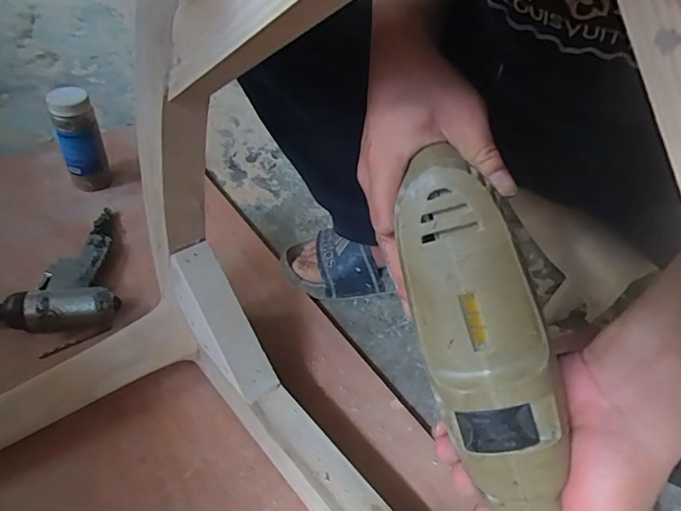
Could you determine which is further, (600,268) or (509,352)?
(600,268)

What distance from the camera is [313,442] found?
42.6 cm

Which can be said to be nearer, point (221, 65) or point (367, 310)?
point (221, 65)

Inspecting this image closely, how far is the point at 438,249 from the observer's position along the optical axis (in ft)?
0.76

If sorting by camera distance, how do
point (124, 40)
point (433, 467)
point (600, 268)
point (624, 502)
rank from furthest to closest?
point (124, 40) > point (600, 268) > point (433, 467) > point (624, 502)

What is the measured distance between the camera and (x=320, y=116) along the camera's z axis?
18.26 inches

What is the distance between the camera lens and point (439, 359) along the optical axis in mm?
242

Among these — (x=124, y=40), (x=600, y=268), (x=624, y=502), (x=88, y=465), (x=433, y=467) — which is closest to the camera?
(x=624, y=502)

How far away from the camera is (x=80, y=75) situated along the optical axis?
0.94m

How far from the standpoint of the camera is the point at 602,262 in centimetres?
52.1

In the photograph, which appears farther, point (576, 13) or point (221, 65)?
point (221, 65)

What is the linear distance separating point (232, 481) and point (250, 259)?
0.29 metres

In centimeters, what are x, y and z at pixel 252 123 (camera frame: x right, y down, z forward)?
(-16.7, -24.8, 88.5)

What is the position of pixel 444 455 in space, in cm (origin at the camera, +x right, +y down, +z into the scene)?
(5.8, 11.1, 26.9)

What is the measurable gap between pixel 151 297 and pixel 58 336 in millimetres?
108

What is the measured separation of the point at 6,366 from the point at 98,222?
206 millimetres

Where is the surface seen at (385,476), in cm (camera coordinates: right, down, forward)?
(4.1, 20.5, 44.7)

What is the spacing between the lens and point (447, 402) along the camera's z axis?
242 millimetres

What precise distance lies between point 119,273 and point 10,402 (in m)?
0.21

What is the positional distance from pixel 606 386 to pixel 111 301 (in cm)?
47.2

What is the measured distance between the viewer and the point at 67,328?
20.05 inches

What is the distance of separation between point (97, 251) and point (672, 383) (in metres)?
0.57

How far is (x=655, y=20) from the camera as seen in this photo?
0.12 meters
